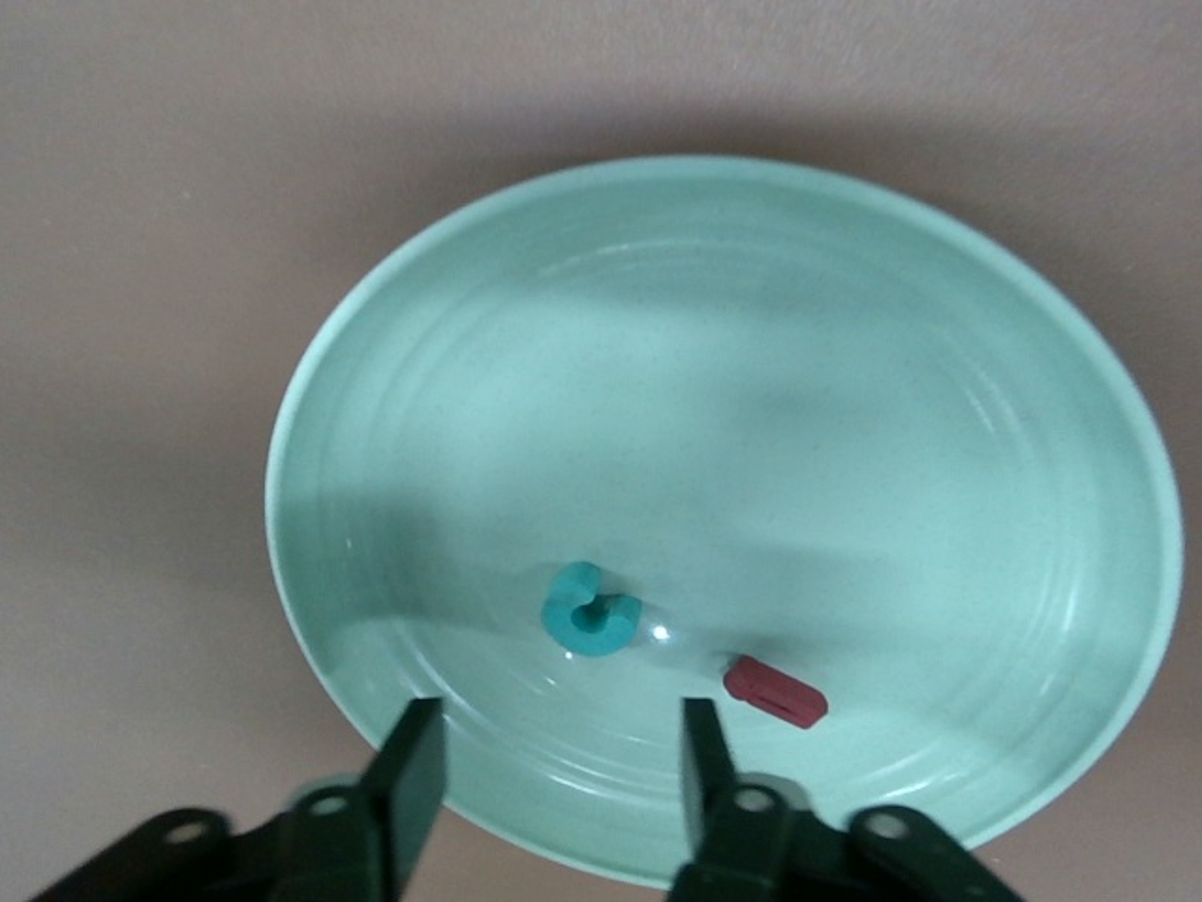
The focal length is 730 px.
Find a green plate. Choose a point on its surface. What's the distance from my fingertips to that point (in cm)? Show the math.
Where the fingertips would meet: pixel (561, 734), depth: about 16.4 cm
Green plate: pixel (752, 376), depth: about 15.9 cm
Forward = object depth - fingertip depth = 15.9 - 16.4 = -0.5 cm
Right of the fingertips: about 4.2 cm
Down from the fingertips: about -8.0 cm
Total distance = sqrt(forward^2 + right^2 + down^2) = sqrt((-0.5)^2 + 4.2^2 + (-8.0)^2) = 9.0 cm
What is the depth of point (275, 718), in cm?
24.4
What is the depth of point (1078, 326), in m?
0.121
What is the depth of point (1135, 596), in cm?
14.7
